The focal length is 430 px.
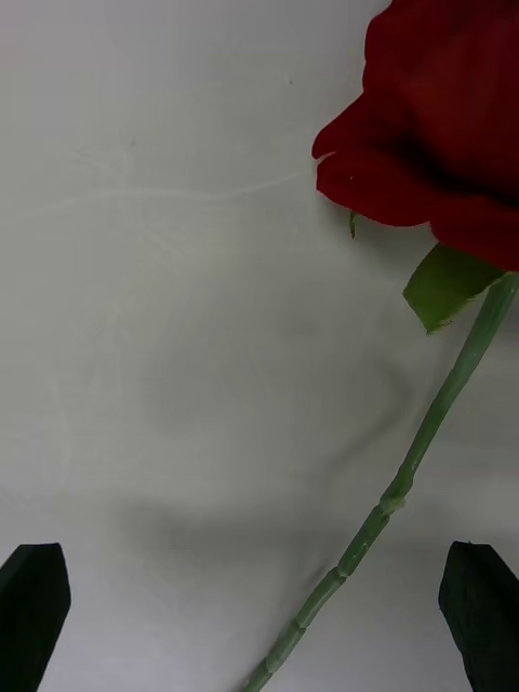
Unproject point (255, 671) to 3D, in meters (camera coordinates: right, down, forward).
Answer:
(-0.001, 0.130, 0.168)

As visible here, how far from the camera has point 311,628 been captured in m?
0.159

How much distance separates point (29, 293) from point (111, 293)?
0.024 meters

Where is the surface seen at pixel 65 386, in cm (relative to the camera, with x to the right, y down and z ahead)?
(-5.9, 1.2, 12.9)

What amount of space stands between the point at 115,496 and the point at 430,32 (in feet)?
0.509

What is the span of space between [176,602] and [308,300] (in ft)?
0.407

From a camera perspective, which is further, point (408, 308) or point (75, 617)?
point (75, 617)

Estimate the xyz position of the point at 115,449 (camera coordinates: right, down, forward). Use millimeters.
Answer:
(-46, 33, 136)

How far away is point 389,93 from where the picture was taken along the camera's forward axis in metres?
0.095

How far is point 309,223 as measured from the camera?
111 mm

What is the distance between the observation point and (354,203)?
10.5 centimetres

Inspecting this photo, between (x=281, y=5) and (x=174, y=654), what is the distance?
21.6cm

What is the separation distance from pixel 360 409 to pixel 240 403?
0.036 m

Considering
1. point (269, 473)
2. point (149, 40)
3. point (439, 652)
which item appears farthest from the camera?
point (439, 652)

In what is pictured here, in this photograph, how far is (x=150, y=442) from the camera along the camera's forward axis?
0.135 metres

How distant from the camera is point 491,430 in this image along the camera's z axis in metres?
0.129

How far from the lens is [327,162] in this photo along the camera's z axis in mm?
105

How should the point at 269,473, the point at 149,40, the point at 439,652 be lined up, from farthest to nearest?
1. the point at 439,652
2. the point at 269,473
3. the point at 149,40

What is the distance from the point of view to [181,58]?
0.100 m

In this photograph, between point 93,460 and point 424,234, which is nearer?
point 424,234

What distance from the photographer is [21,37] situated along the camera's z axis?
3.92 inches

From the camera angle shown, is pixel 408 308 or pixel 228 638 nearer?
pixel 408 308

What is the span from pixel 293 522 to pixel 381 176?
0.110 m
